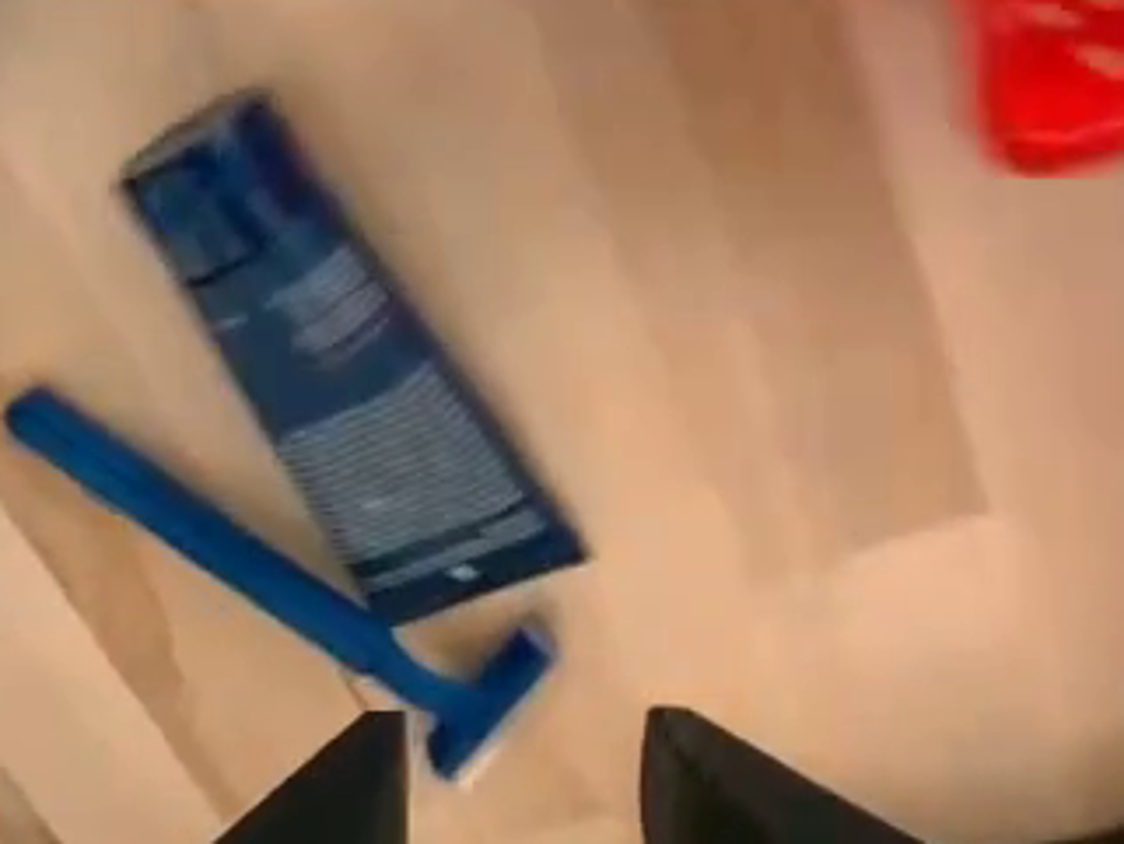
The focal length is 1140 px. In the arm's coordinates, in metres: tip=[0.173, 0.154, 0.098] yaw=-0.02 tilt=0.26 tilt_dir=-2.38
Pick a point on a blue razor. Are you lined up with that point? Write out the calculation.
Blue razor: pixel (271, 586)
Spot straight below the gripper: (608, 375)
Error right in the picture ≈ -0.061 m
Error up in the picture ≈ -0.042 m
Picture right, in the arm's axes = (cos(yaw), sin(yaw)) = (cos(-0.02), sin(-0.02)) = (1.000, -0.020)
Picture up, in the arm's axes = (-sin(yaw), cos(yaw)) = (0.020, 1.000)
Move = error right × picture right + error up × picture up = -0.061 × (1.000, -0.020) + (-0.042) × (0.020, 1.000) = (-0.062, -0.041) m
Target = tip + move = (0.173, 0.154) + (-0.062, -0.041) = (0.111, 0.113) m
Length of the move = √((-0.062)² + (-0.041)²) = 0.074 m
Lined up (within 0.02 m)? 0.074 ≥ 0.02, so no
